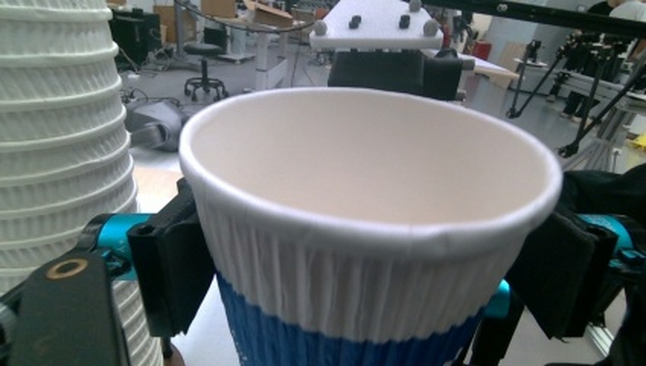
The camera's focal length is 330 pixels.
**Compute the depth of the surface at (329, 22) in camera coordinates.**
14.8 cm.

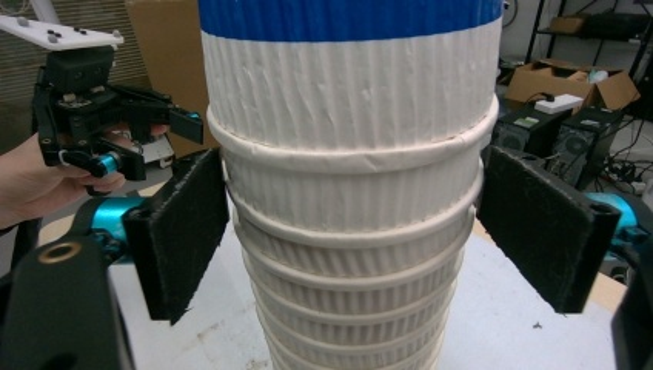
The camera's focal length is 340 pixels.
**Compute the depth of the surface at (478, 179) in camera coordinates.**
8.2 cm.

